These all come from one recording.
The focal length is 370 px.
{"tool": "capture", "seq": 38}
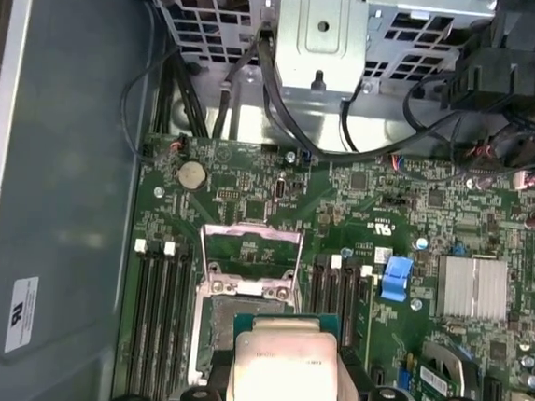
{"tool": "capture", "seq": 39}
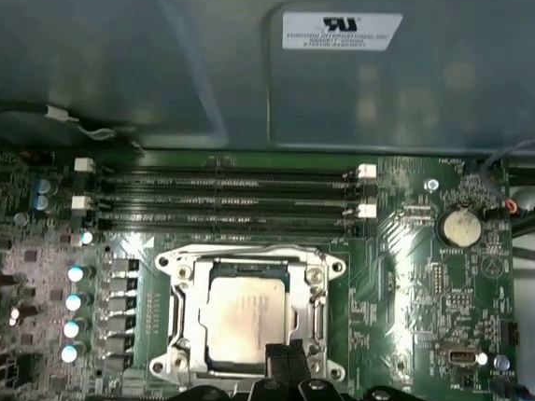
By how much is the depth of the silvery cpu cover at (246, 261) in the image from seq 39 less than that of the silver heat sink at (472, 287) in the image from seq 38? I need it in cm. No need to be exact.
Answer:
6 cm
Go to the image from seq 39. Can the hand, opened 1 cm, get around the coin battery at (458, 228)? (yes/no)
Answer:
no
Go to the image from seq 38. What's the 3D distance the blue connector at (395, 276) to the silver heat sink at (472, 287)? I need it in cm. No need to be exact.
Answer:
5 cm
